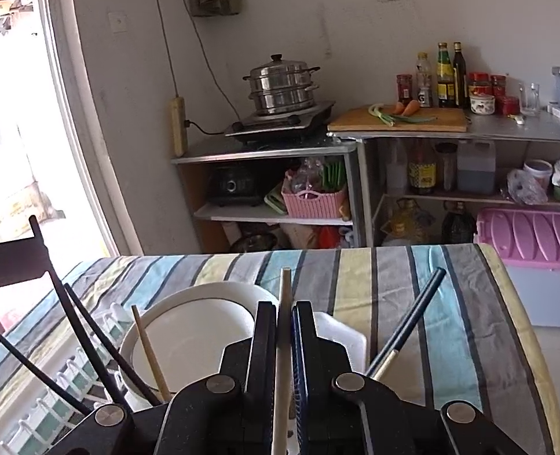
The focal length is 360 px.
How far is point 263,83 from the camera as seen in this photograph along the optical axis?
123.8cm

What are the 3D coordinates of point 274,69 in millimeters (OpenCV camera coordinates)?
(-19, -572, 1203)

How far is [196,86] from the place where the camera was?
1.437 meters

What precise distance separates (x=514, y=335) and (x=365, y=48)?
1326 millimetres

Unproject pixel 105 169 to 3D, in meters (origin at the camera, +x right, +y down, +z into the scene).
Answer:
(-0.622, -0.205, 1.157)

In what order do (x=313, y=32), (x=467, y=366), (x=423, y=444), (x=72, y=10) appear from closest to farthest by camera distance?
1. (x=423, y=444)
2. (x=467, y=366)
3. (x=72, y=10)
4. (x=313, y=32)

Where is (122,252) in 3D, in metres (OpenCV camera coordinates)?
(-0.610, 0.096, 1.289)

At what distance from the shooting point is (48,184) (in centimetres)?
287.0

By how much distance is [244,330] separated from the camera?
1.000 ft

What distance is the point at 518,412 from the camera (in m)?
0.226

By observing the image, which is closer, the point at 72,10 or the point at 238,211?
the point at 72,10

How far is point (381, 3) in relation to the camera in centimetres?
119.2

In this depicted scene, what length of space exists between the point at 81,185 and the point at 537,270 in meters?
1.615

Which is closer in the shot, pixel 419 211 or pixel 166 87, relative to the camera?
pixel 166 87

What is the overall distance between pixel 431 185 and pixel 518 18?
0.794m

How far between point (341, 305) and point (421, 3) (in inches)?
51.28

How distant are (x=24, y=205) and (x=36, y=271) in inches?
152.36

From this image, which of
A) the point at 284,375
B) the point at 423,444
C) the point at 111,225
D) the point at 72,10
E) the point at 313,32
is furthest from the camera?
the point at 313,32

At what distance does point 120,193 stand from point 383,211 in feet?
3.345

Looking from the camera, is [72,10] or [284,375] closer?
[284,375]

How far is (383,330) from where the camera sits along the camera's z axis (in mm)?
362

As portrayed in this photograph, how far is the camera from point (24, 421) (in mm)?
267

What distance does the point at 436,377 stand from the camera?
29.0 cm
